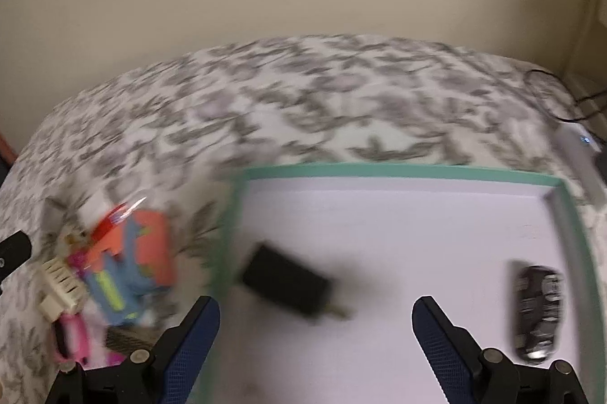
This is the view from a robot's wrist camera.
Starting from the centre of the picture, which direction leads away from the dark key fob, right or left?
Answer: Left
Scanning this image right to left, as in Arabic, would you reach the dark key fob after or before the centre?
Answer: Before
